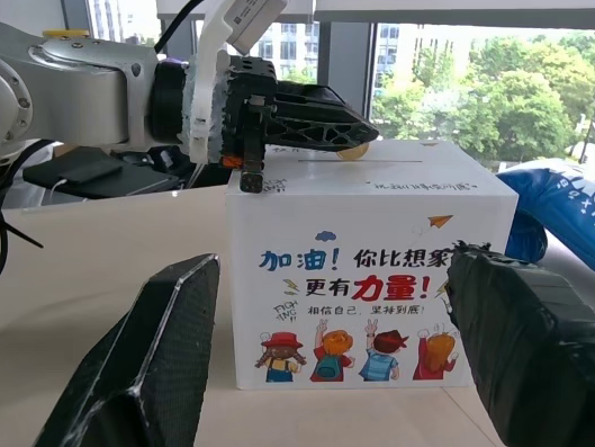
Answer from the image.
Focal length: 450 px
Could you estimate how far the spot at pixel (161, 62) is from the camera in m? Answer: 0.266
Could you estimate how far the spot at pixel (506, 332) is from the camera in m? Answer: 0.075
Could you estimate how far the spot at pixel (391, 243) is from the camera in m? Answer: 0.250
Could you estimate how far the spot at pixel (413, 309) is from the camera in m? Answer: 0.263
